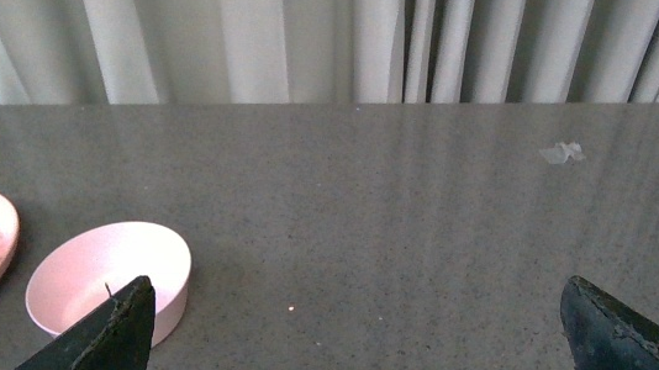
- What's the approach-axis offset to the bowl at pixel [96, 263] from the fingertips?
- about 25 cm
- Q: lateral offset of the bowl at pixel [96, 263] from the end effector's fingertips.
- 20 cm left
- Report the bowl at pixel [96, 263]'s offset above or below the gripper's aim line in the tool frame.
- 20 cm down
